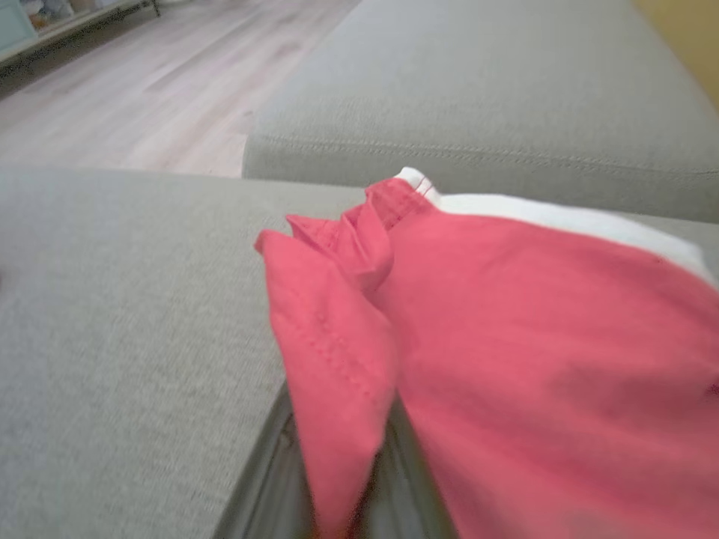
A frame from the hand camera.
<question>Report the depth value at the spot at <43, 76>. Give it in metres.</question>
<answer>approximately 1.751 m</answer>
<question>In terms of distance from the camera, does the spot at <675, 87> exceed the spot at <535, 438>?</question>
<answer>yes</answer>
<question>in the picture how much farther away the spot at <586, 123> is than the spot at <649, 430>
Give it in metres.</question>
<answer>approximately 0.262 m</answer>
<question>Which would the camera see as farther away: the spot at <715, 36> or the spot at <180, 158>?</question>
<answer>the spot at <180, 158></answer>
